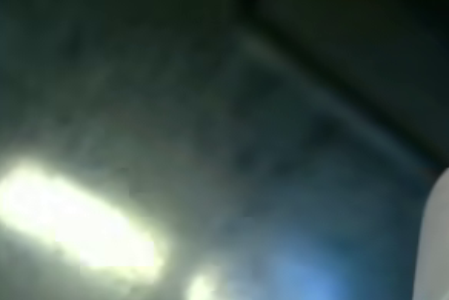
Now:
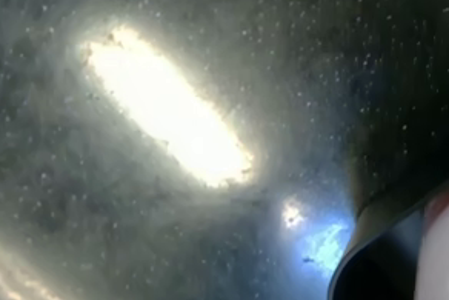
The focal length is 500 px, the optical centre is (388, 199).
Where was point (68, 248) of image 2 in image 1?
[76, 63]
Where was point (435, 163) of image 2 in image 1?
out of view
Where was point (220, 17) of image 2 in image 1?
out of view
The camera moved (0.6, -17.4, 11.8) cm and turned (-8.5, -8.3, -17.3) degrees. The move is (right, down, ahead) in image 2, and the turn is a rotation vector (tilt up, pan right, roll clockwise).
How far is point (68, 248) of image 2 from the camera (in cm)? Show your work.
Same point in image 1: (76, 63)
Lens distortion: small
Without the rotation = (76, 63) rotated by (8.5, 8.3, 17.3) degrees = (215, -84)
Parallax in y = -84 - 248 = -332 px
Pixels from centre = -84 - 199 = -283 px
Depth = (focal length * move down - pixels from centre * move ahead) / parallax = (500 * (-17.4) - (-283) * 11.8) / (-332) = (-8700 - (-3339.4)) / (-332) = -5360.6 / (-332) = 16.1 cm
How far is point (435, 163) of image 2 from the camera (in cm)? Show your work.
Same point in image 1: out of view, so can't triangulate
Depth by eye ~ 15.2 cm
